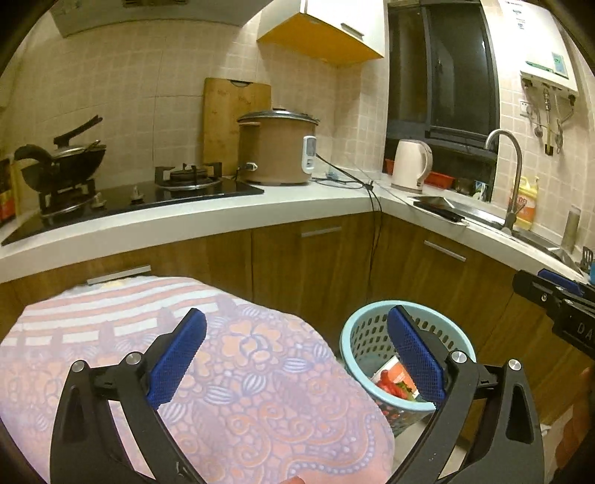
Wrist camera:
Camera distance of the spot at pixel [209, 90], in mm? 729 millimeters.
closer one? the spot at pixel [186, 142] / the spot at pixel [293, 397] The spot at pixel [293, 397].
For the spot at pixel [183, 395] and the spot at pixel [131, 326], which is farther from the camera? The spot at pixel [131, 326].
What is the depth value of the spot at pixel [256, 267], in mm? 534 millimeters.
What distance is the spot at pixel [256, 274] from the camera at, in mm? 543 millimeters.
